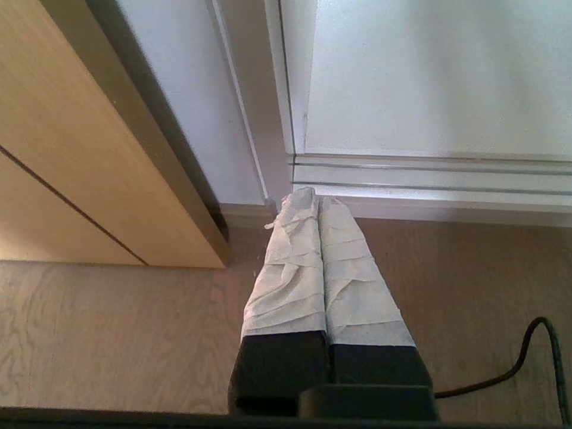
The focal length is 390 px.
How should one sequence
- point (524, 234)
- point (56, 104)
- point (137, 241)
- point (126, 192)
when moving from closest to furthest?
point (56, 104)
point (126, 192)
point (137, 241)
point (524, 234)

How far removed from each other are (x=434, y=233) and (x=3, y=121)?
0.687 meters

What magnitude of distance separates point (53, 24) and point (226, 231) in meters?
0.538

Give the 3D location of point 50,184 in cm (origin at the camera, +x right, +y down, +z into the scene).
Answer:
(-28.3, -3.6, 45.2)

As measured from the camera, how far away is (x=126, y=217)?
52.8 cm

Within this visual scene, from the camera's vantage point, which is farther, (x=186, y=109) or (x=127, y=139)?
(x=186, y=109)

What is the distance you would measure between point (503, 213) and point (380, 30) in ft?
1.559

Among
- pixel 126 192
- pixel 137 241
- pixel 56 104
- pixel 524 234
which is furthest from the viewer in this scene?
pixel 524 234

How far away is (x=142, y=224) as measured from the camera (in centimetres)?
54.8

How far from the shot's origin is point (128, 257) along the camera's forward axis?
2.259 ft

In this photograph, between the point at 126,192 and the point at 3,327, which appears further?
the point at 3,327

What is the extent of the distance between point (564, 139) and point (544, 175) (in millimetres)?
102

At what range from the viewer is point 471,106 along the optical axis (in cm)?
78.0

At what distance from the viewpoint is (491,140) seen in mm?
749

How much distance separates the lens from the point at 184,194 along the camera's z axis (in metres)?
0.494

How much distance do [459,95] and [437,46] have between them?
0.134 metres

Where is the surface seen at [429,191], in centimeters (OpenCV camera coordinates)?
(26.2, -4.2, 71.6)

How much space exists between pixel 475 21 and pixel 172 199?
0.798 meters

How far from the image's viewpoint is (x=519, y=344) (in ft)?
2.133

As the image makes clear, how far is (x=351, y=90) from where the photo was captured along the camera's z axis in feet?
2.652

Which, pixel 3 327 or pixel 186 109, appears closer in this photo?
pixel 186 109

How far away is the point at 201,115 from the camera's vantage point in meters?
0.501

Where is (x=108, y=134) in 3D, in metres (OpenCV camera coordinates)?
(-0.168, -0.075, 0.358)
